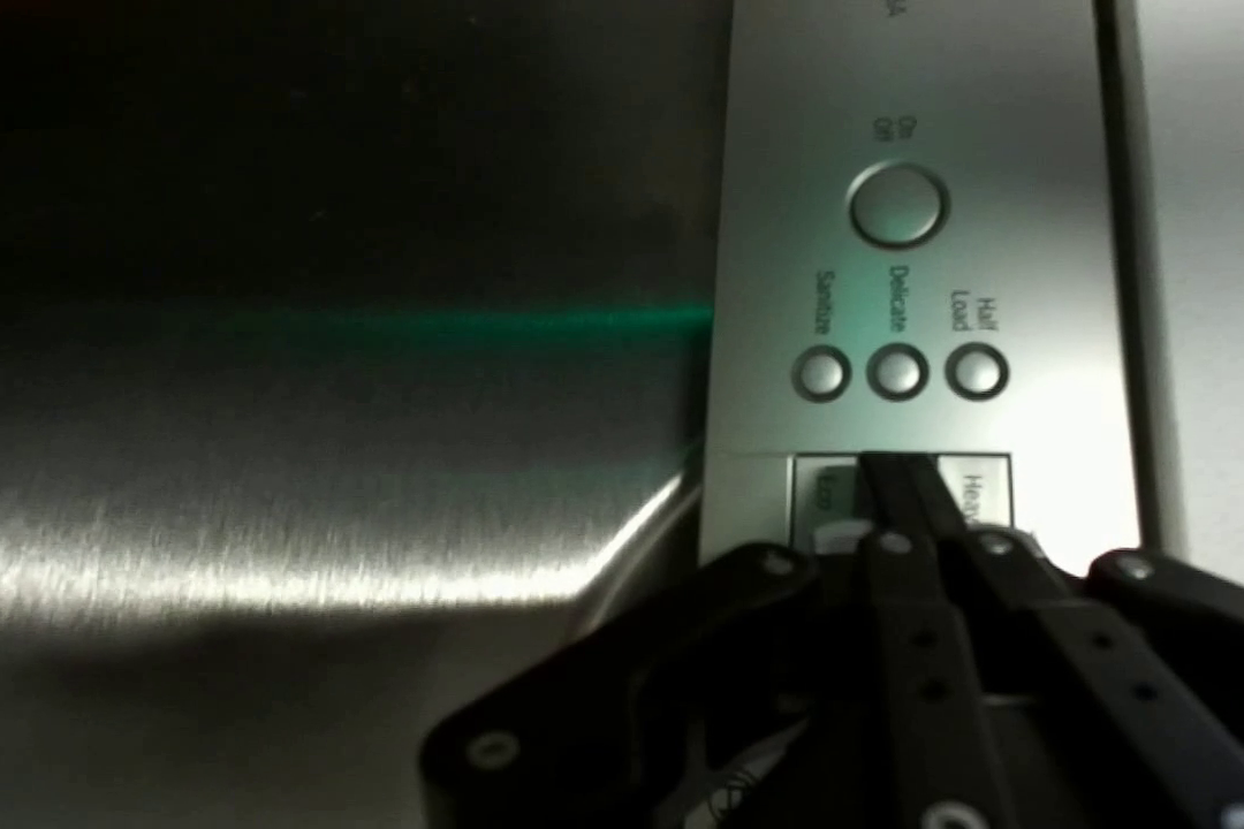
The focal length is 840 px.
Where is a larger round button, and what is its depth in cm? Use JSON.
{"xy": [899, 199], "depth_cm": 19.7}
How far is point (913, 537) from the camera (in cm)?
13.0
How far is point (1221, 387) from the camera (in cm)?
18.1
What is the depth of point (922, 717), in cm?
8.3
